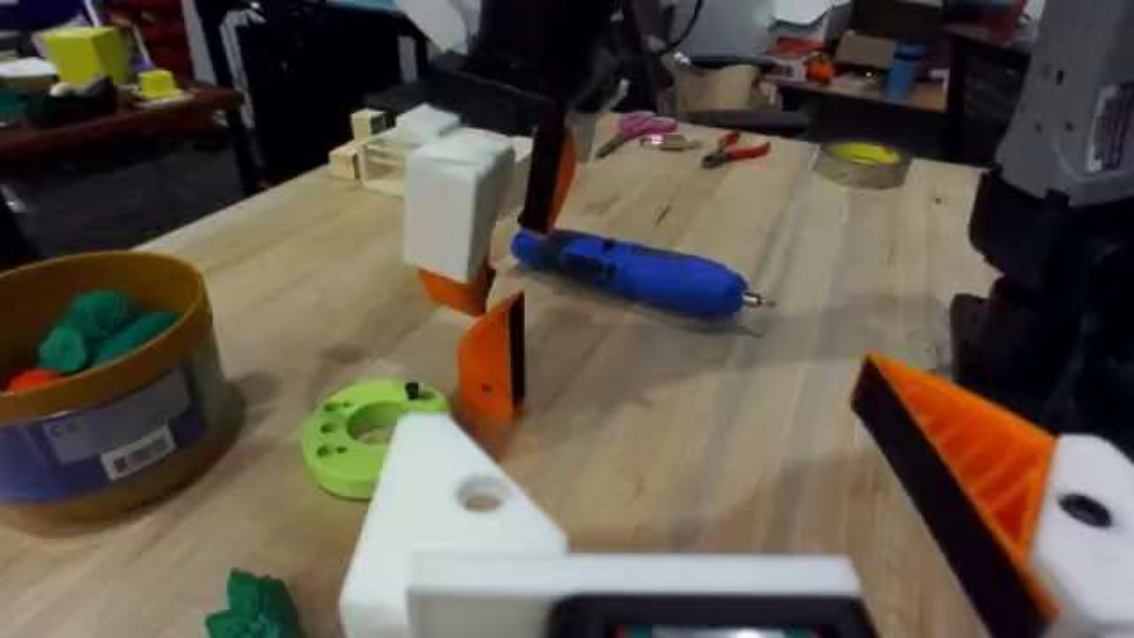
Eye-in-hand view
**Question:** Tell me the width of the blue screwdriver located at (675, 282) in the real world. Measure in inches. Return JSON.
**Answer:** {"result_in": 1.7}

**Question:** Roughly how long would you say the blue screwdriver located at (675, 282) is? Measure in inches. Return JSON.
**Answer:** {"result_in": 8.7}

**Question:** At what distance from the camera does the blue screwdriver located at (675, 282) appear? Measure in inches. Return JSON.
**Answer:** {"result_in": 20.0}

